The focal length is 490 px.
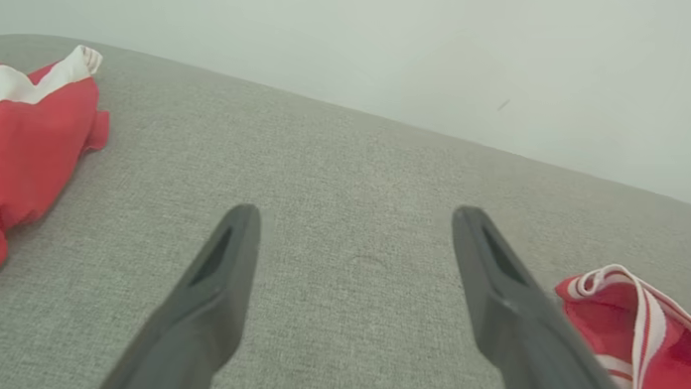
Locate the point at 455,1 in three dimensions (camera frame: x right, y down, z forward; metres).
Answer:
(0.138, -0.243, 0.605)

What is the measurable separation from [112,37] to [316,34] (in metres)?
0.267

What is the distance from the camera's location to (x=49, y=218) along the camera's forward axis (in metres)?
0.239

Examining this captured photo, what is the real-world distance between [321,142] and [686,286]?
0.958 feet

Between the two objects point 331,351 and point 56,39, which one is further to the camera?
point 56,39

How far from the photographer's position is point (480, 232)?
0.097 metres

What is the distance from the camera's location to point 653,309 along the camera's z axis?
23.5cm

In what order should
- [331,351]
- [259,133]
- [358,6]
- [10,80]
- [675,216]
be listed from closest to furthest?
[331,351]
[10,80]
[259,133]
[675,216]
[358,6]

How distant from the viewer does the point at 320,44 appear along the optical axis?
0.631 metres

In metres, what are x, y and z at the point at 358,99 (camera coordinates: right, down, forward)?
(0.019, -0.132, 0.666)

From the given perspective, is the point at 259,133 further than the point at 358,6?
No

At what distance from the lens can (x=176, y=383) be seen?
0.067m

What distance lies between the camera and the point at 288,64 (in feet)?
2.111

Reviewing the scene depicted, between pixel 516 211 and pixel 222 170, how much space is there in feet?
0.723

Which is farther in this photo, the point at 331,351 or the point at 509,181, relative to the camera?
the point at 509,181

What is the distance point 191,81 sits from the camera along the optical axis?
1.413ft

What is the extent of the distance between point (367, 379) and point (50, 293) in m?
0.146

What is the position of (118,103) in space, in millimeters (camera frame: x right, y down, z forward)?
(-169, -68, 355)

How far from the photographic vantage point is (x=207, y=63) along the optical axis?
64.1cm

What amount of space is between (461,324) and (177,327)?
204mm

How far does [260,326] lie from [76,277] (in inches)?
3.45

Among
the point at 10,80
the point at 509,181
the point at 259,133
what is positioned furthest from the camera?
the point at 509,181

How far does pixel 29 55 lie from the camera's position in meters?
0.401
